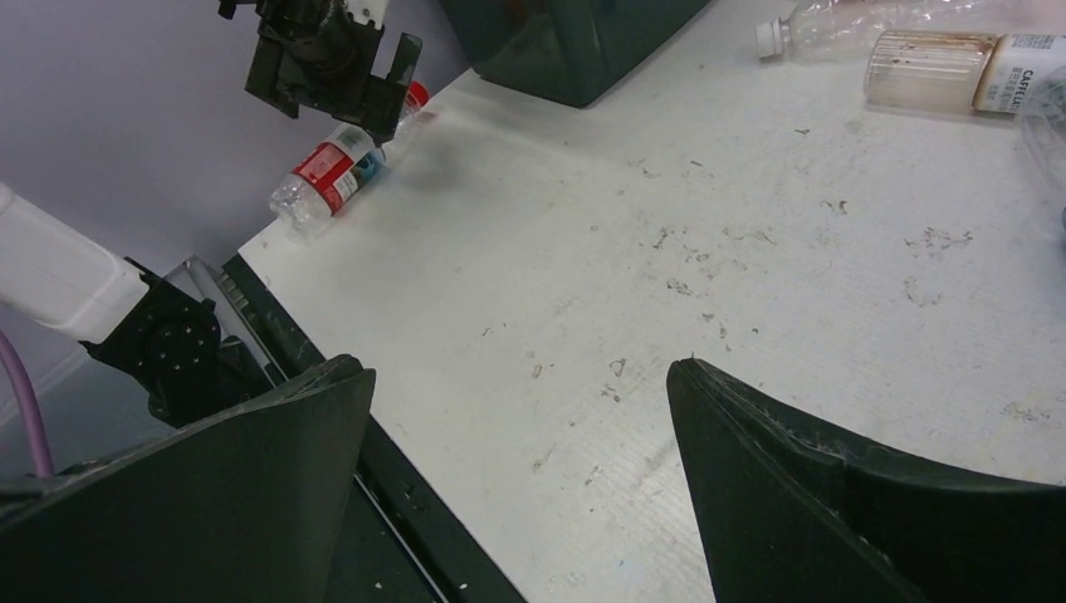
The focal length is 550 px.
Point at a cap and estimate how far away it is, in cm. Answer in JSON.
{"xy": [927, 63], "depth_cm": 41.2}
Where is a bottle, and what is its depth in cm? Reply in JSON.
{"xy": [338, 168], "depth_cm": 58.8}
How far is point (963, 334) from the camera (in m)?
0.320
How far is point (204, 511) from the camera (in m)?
0.073
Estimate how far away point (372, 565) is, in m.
0.346
